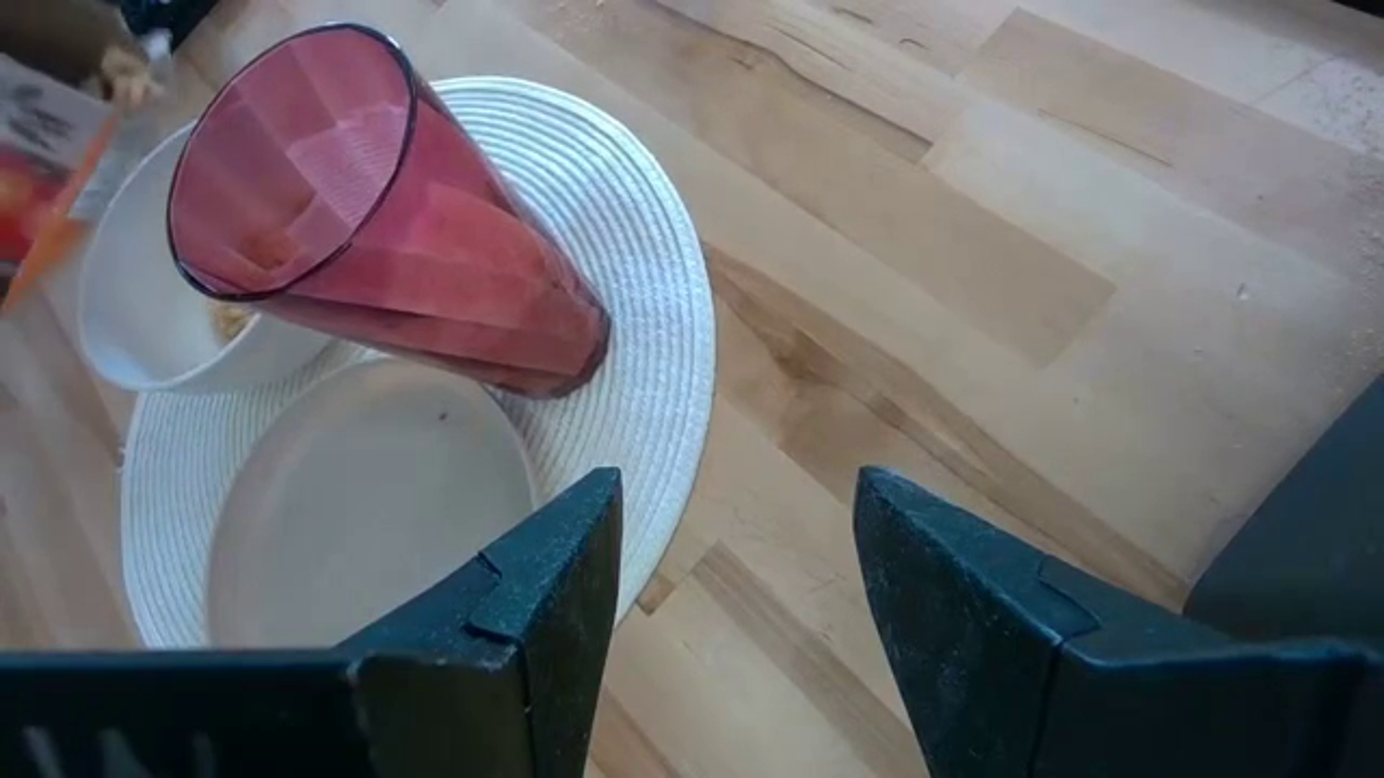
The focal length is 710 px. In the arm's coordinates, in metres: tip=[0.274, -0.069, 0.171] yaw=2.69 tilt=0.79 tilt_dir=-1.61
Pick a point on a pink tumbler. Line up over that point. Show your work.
Pink tumbler: pixel (459, 279)
Spot straight below the gripper: (896, 587)
Offset right in the image ≈ -0.112 m
Offset up in the image ≈ 0.089 m
Image right, in the arm's axes = (cos(yaw), sin(yaw)) = (cos(2.69), sin(2.69)) = (-0.900, 0.436)
Image up, in the arm's axes = (-sin(yaw), cos(yaw)) = (-0.436, -0.900)
Move = offset right × image right + offset up × image up = -0.112 × (-0.900, 0.436) + 0.089 × (-0.436, -0.900) = (0.062, -0.129) m
Goal = tip + move = (0.274, -0.069) + (0.062, -0.129) = (0.336, -0.198) m
Distance to move = √(0.062² + (-0.129)²) = 0.143 m
Lined up before moving (within 0.02 m)? 0.143 ≥ 0.02, so no
